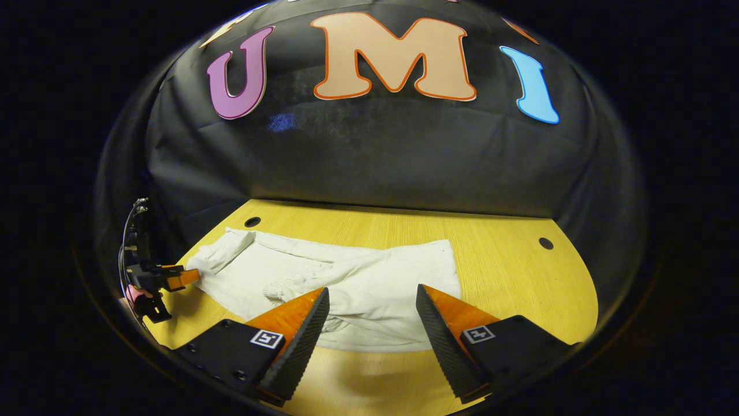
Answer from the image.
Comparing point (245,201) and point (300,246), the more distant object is point (245,201).
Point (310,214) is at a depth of 517 mm.
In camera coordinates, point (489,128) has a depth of 318 mm.
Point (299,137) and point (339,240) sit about 288 mm from each other.
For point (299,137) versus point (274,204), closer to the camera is point (299,137).
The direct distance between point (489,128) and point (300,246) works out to 530 mm.
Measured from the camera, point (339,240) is 417 mm away.
